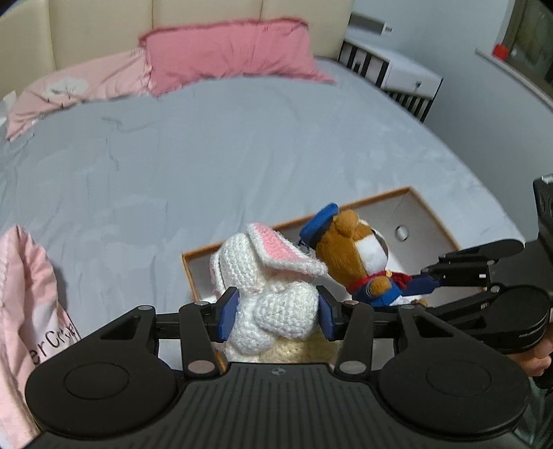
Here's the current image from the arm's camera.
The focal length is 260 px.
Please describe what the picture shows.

A black gripper holds a pale plush toy with a pink ear above an open container on a bed with a grey cover, beside another plush toy in brown, blue and red.

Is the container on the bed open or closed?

Open

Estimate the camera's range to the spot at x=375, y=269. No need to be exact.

19 cm.

